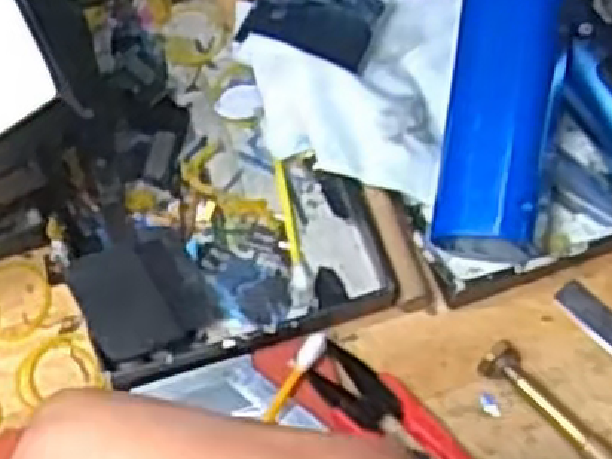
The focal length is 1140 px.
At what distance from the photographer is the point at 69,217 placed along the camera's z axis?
1.284 feet

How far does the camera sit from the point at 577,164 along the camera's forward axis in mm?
395

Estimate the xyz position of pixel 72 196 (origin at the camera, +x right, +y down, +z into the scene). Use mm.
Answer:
(-80, -11, 394)

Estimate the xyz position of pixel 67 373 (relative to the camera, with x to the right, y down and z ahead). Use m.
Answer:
(-0.079, 0.048, 0.377)

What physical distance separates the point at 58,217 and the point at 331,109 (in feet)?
0.329

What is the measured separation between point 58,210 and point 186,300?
58mm

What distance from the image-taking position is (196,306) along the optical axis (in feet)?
1.229

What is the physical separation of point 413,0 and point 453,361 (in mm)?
140

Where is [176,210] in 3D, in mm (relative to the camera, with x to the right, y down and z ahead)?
(-45, -7, 397)

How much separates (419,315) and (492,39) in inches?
3.65

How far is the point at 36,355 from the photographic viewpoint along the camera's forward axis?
0.380 meters

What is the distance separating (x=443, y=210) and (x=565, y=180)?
0.194 feet

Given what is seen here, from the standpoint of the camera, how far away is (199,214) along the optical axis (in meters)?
0.395

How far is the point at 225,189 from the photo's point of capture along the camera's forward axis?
1.311 feet

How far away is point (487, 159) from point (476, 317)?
0.054 m

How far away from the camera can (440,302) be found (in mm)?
379

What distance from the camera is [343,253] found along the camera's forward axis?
38.6cm

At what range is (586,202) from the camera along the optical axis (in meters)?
0.389

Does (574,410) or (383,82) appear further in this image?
(383,82)
